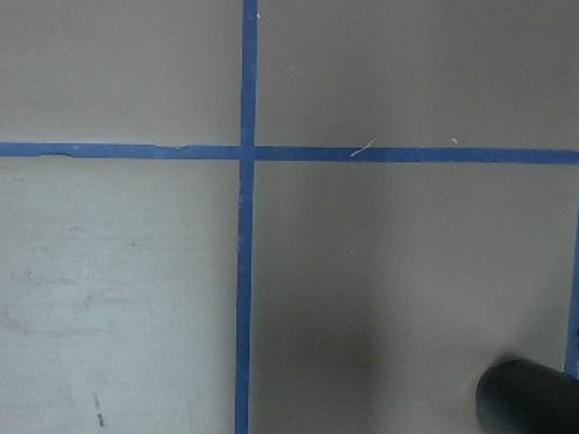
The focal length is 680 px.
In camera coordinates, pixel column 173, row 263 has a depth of 47.7 centimetres.
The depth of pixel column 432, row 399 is 50.6 centimetres.
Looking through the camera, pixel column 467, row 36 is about 48.4 centimetres away.
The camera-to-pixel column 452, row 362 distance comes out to 50.5 centimetres.
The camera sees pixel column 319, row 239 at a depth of 48.7 centimetres.
